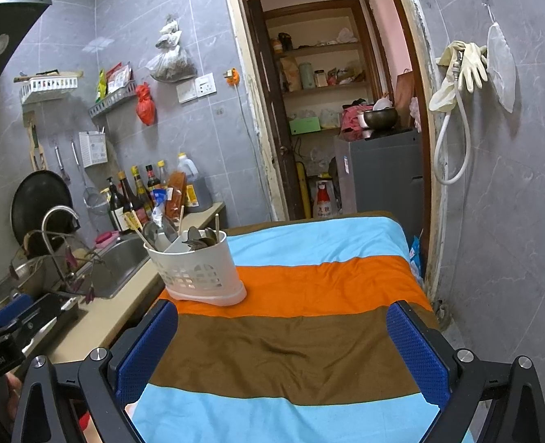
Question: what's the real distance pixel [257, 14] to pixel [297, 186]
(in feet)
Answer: 4.5 ft

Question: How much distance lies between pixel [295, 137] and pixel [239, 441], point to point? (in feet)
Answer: 7.1 ft

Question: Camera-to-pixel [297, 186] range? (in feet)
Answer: 6.2 ft

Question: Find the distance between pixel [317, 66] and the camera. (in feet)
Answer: 6.3 ft

